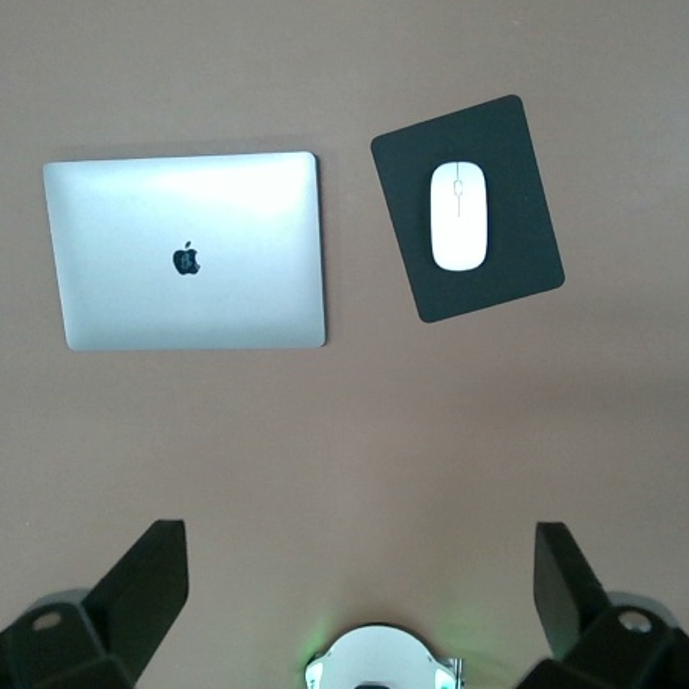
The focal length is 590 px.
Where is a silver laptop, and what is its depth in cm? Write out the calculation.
Location: (184, 252)
Edge pixels: (55, 259), (319, 249)
Size in the image = sqrt((319 - 55)^2 + (259 - 249)^2) = 264 px
Actual size ≈ 30.3 cm
Depth = focal length * actual size / size in the image = 590 * 30.3 / 264 = 67.7 cm
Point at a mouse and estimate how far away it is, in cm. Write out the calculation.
Location: (459, 193)
Edge pixels: (458, 161), (458, 271)
Size in the image = 271 - 161 = 110 px
Actual size ≈ 11.4 cm
Depth = focal length * actual size / size in the image = 590 * 11.4 / 110 = 61.1 cm
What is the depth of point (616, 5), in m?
0.59
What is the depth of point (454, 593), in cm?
72.3
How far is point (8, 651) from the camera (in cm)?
9.8
